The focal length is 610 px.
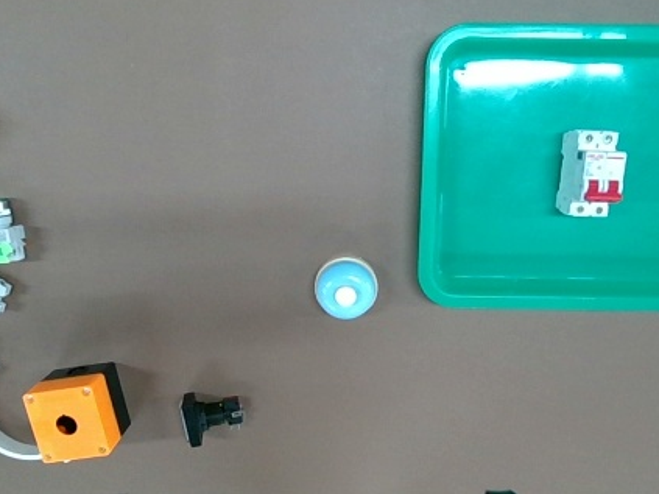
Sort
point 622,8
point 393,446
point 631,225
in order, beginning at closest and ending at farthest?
1. point 622,8
2. point 631,225
3. point 393,446

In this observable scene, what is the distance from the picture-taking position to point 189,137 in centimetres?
60.2

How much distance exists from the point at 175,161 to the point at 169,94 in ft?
0.209

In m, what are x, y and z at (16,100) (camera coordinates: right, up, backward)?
(-0.305, 0.142, -0.603)

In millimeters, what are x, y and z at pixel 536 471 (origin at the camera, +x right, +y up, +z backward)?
(233, -253, -656)

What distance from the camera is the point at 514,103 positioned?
1.905 feet

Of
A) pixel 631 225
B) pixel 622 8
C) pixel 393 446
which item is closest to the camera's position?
pixel 622 8

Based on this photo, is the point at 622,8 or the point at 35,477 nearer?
the point at 622,8

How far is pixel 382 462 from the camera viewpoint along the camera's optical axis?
663 mm

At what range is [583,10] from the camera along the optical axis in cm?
56.1

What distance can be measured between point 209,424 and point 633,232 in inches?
19.02

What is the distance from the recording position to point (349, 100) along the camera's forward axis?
588mm

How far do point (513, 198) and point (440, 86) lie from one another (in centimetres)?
13.4

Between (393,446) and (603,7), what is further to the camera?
(393,446)

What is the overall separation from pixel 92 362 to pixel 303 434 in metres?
0.243

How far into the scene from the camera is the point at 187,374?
65.3 centimetres

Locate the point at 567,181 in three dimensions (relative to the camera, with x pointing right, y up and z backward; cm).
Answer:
(22.4, 6.1, -56.4)

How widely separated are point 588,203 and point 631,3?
0.621ft

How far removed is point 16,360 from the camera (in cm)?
65.9

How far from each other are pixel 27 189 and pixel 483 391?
0.519m

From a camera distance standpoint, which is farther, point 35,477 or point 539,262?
point 35,477

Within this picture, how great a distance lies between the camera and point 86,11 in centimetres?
58.3

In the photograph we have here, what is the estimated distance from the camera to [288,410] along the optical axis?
65.6 centimetres
